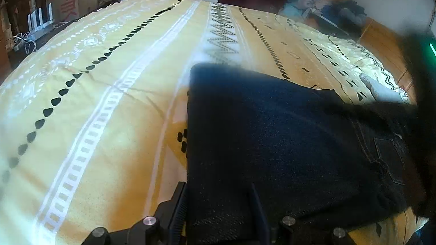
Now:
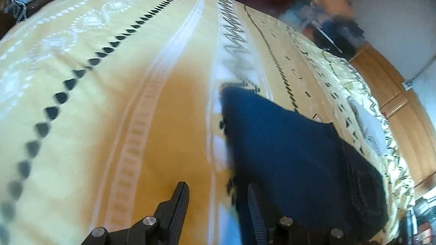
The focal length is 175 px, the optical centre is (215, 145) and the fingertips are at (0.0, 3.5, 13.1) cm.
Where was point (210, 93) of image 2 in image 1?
[181, 75]
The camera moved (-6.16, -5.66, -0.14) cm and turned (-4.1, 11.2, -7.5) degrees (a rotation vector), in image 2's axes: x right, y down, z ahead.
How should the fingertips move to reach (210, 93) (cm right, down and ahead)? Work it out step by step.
In image 1: (181, 75)
Lens distortion: small
Corrected for the turn = (181, 75) rotated by (4.1, -11.2, 7.5) degrees = (153, 49)
Disparity in x = 153 - 210 = -57 px
Pixels from centre = 153 - 215 = -62 px
Depth = (focal length · move right - pixels from centre · move ahead) / disparity = (175 · (-6.16) - (-62) · (-0.14)) / (-57) = (-1078 - 8.68) / (-57) = -1086.68 / (-57) = 19.1 cm
Right of the camera ≈ -0.6 cm
Down from the camera ≈ -5.9 cm
From the fingertips = (right, down, depth) - fingertips = (-0.6, -5.9, 19.1) - (0.0, 3.5, 13.1) = (-0.6, -9.4, 6.0) cm
Between the fingers? no
